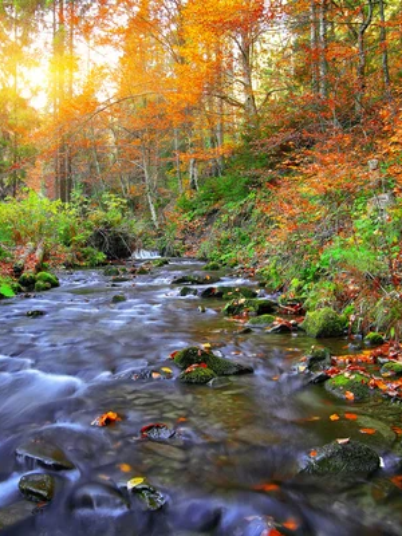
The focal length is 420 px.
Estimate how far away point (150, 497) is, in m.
2.805
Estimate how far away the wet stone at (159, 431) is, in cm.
358.6
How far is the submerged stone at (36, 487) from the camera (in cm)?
288.5
